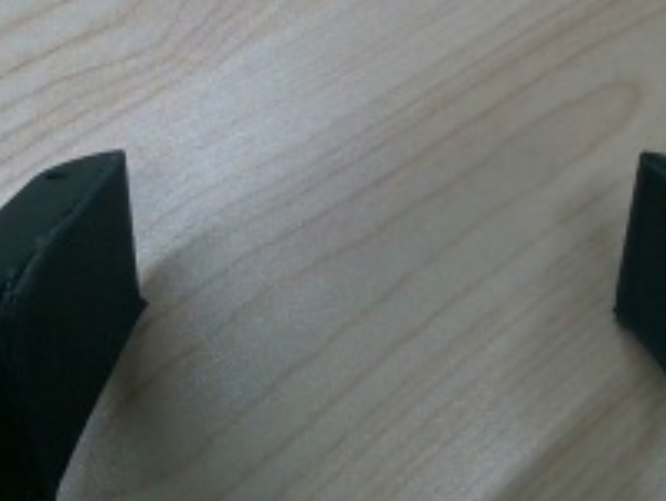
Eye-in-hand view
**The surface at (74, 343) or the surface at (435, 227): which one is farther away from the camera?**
the surface at (435, 227)

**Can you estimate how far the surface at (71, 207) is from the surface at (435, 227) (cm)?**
5.5 cm

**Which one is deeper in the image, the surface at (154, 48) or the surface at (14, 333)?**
the surface at (154, 48)

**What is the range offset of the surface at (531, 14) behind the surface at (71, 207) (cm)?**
5.0 cm

